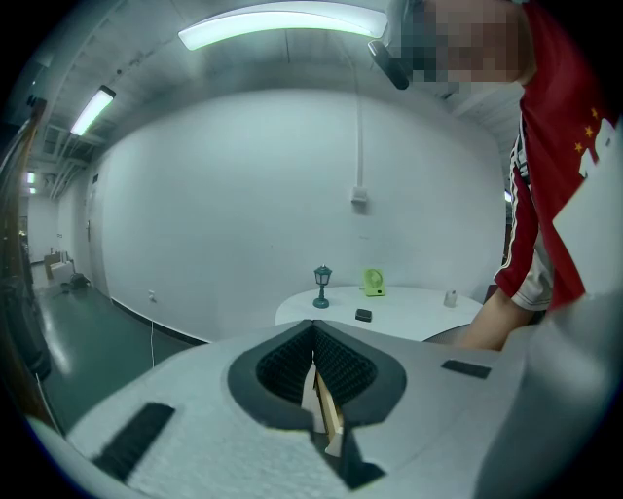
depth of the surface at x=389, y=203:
0.910 m
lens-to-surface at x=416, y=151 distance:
0.870 m
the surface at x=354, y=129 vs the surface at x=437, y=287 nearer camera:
the surface at x=354, y=129
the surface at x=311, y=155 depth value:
0.868 m
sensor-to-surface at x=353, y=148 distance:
0.867 m
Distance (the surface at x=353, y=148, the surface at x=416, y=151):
0.523 m
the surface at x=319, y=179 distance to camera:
0.886 m
